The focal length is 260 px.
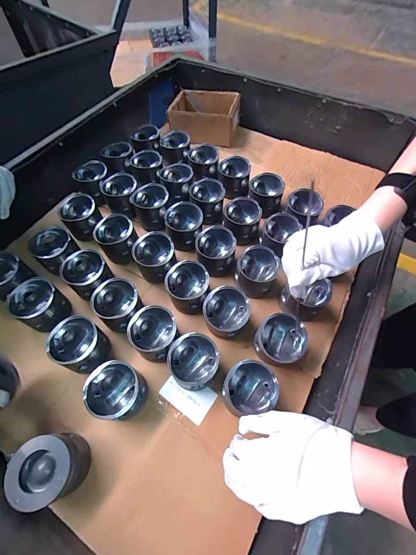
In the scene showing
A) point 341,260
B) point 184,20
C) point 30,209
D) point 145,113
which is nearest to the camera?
point 341,260

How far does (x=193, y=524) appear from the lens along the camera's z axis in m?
0.39

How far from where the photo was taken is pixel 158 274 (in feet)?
1.81

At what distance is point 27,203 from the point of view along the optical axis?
2.087 feet

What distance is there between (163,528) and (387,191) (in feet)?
1.89

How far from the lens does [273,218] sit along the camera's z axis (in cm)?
58.5

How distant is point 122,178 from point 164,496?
653 millimetres

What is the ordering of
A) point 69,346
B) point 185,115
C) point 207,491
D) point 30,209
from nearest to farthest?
point 207,491 → point 69,346 → point 30,209 → point 185,115

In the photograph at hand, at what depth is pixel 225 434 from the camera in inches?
17.56

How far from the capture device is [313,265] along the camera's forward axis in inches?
13.54

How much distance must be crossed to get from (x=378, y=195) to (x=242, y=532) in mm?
523

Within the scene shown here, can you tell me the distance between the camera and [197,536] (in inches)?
15.18

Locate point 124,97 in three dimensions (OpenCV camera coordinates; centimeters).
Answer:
(-22.9, -49.6, 72.2)

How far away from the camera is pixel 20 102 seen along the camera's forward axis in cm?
85.0

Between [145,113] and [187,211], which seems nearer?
[187,211]

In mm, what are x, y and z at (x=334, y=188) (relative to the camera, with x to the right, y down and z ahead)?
(344, -242, 714)

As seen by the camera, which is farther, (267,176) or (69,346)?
(267,176)

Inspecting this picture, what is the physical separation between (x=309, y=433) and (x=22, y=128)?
46.26 inches

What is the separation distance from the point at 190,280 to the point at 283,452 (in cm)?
34.1

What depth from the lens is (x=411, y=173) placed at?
34.0 centimetres

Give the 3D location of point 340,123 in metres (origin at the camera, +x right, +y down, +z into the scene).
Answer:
(0.365, -0.426, 0.723)

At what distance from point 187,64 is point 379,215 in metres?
0.79

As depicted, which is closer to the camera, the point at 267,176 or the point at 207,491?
the point at 207,491
